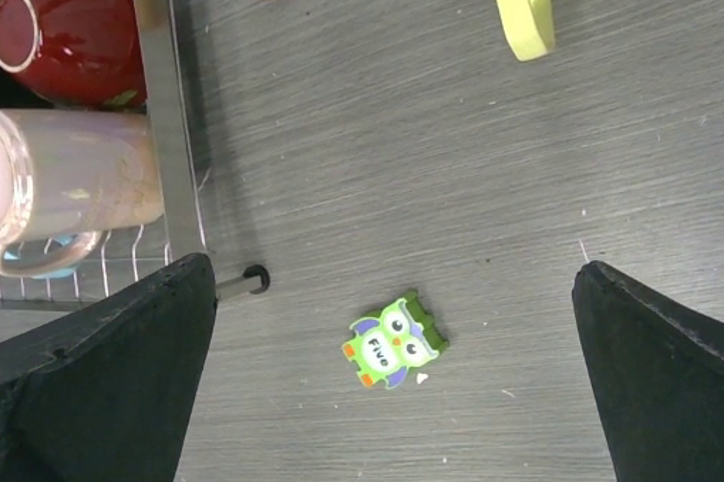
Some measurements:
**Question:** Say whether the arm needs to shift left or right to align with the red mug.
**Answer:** left

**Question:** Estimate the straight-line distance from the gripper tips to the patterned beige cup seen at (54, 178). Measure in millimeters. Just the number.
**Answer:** 316

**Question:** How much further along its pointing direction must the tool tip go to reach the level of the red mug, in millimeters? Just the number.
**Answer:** 262

